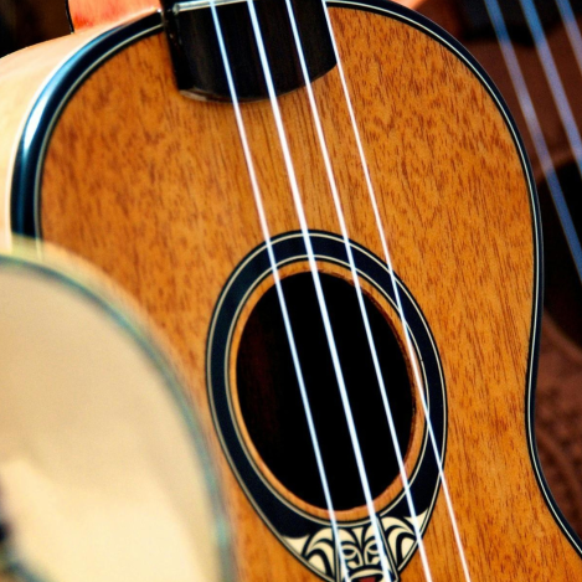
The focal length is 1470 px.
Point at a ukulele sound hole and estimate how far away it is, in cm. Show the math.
Pixel: (322, 389)
Opposite edges: (294, 274), (351, 508)
Size in the image = √((351 - 294)² + (508 - 274)²) = 241 px
Actual size ≈ 5.4 cm
Distance = focal length × actual size / size in the image = 1470 × 5.4 / 241 = 32.9 cm
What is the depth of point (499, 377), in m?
0.35
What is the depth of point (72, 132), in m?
0.29
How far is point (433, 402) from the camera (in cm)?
33.0
